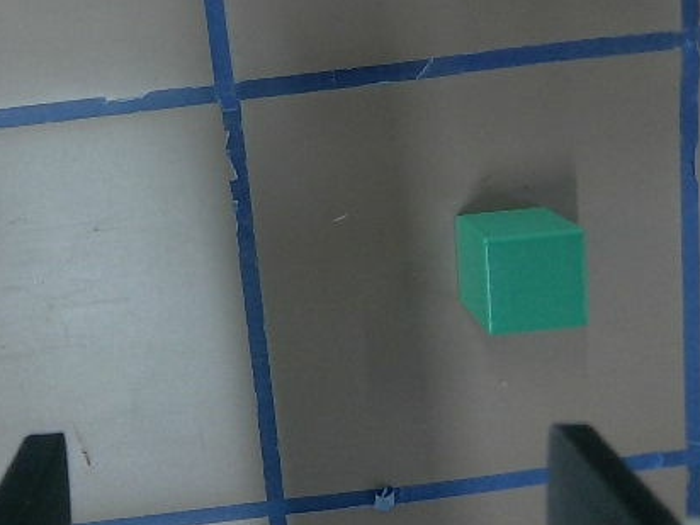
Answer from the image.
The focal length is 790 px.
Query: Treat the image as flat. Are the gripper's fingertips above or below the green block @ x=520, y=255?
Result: below
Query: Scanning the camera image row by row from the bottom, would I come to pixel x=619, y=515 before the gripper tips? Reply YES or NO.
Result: YES
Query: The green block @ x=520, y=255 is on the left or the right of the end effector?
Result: right
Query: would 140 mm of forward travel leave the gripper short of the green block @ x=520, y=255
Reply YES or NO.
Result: YES
